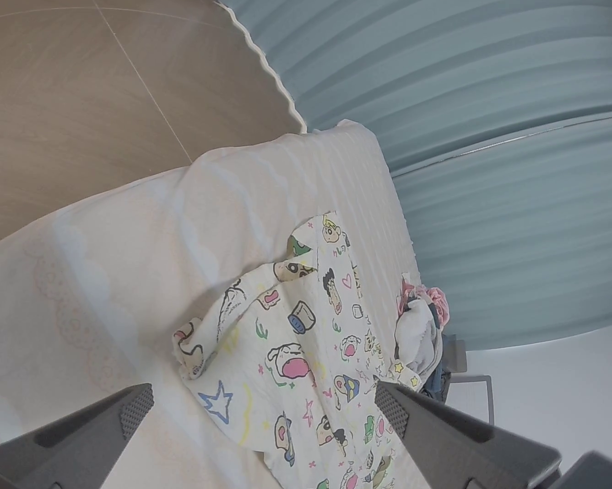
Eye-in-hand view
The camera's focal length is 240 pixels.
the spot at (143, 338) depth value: 104 mm.
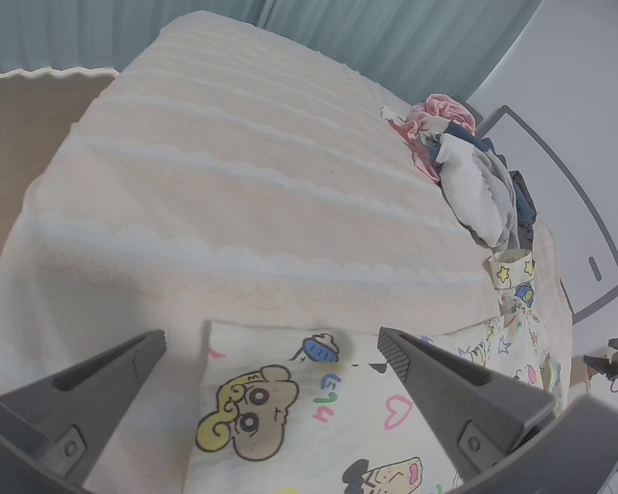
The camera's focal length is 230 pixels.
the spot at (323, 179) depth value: 207 mm.
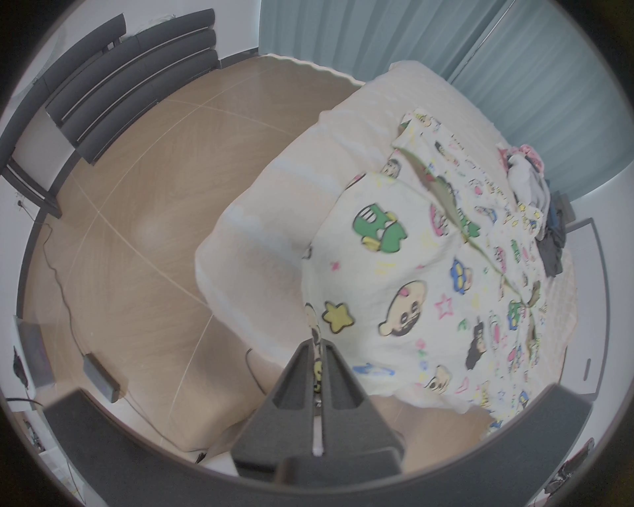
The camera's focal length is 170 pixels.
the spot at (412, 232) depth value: 129 mm.
